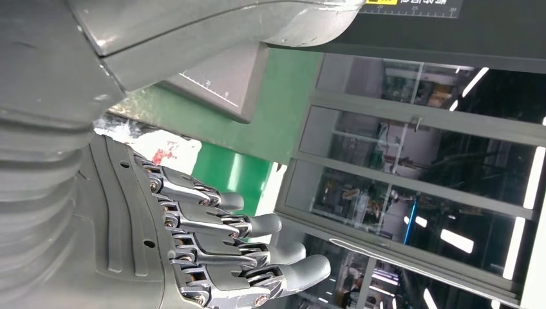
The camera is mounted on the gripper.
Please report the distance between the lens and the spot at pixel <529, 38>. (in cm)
31.8 centimetres

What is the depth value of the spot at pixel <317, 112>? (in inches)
106.8 inches

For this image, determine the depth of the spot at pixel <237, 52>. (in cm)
42.3 centimetres

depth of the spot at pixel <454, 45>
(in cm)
34.8 centimetres

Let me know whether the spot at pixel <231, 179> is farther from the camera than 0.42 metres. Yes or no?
Yes

